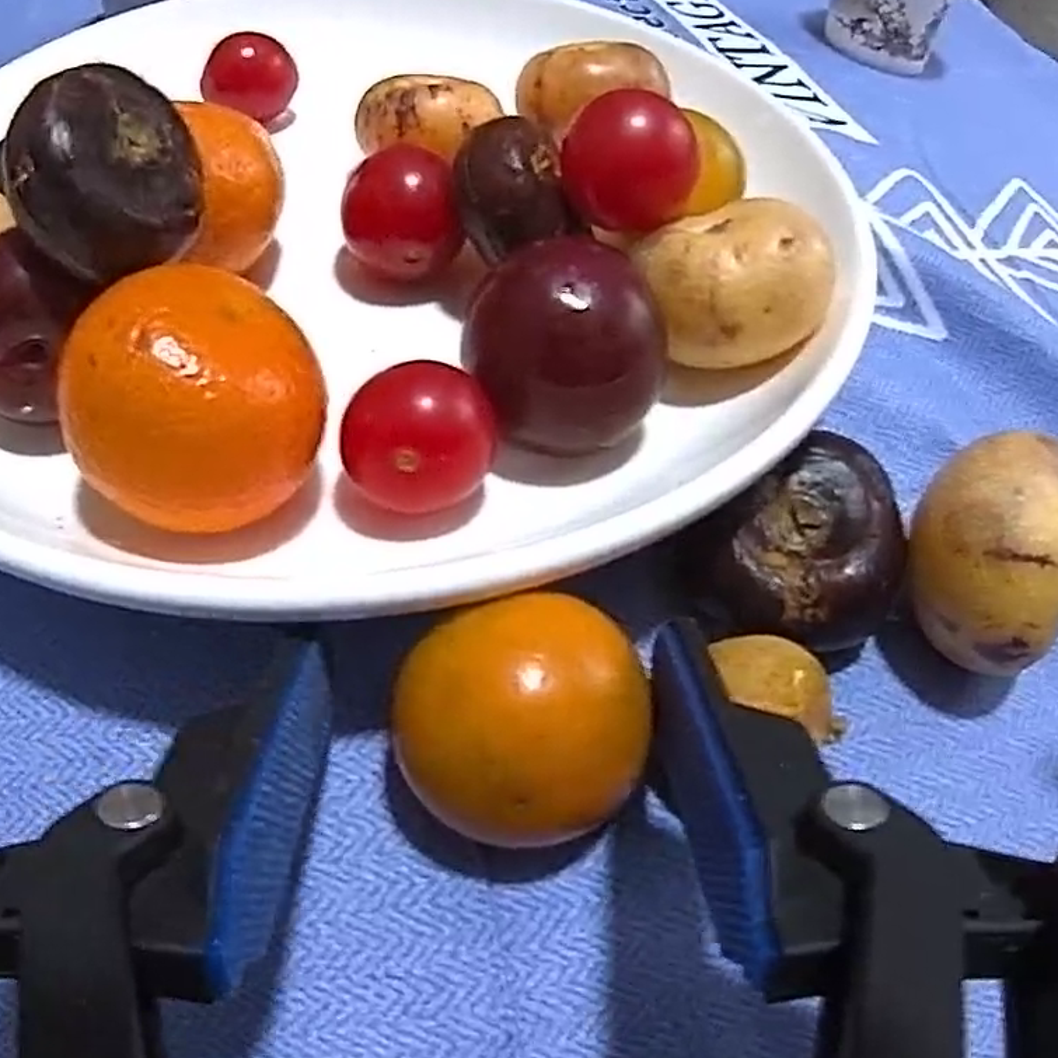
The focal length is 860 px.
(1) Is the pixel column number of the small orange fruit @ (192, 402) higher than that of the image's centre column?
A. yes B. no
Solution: B.
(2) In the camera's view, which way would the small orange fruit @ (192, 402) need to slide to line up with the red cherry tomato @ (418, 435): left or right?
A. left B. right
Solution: B.
